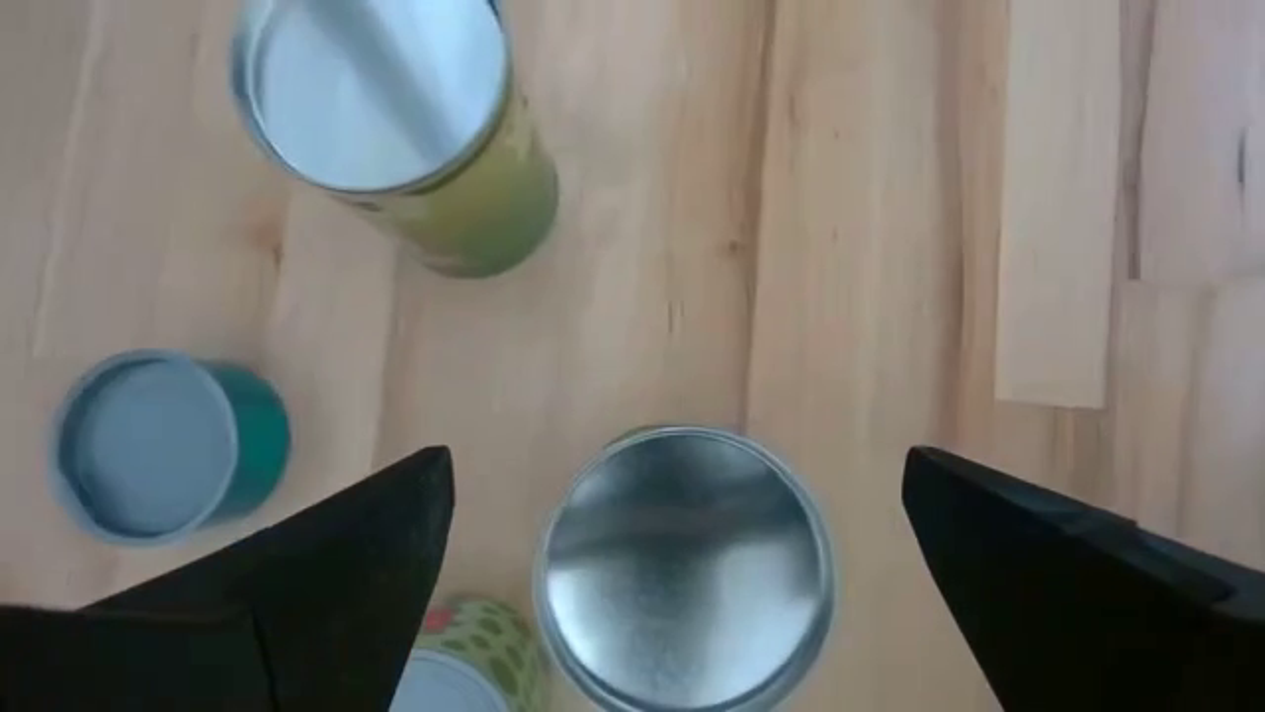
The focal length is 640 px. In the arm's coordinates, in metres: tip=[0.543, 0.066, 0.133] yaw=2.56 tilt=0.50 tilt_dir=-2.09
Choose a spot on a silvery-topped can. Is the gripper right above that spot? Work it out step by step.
Silvery-topped can: at (682, 564)
Going straight down, the gripper lands at: (682, 465)
Gap right in the picture ≈ 0.000 m
Gap up in the picture ≈ -0.022 m
Picture right, in the arm's axes = (cos(yaw), sin(yaw)) = (cos(2.56), sin(2.56)) = (-0.836, 0.549)
Picture up, in the arm's axes = (-sin(yaw), cos(yaw)) = (-0.549, -0.836)
Move = gap right × picture right + gap up × picture up = 0.000 × (-0.836, 0.549) + (-0.022) × (-0.549, -0.836) = (0.012, 0.018) m
Goal = tip + move = (0.543, 0.066) + (0.012, 0.018) = (0.555, 0.084) m
Distance to move = √(0.012² + 0.018²) = 0.022 m
Lined up (within 0.02 m)? 0.022 ≥ 0.02, so no
